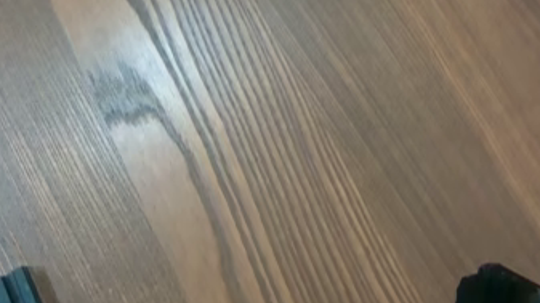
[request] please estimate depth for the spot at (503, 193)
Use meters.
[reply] 0.441m
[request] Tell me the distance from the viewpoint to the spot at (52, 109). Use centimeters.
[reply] 36.3cm
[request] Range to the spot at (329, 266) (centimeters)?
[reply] 38.7cm
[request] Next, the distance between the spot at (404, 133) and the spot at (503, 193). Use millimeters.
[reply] 94mm
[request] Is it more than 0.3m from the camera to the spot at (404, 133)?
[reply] Yes
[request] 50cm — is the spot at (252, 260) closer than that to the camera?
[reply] Yes
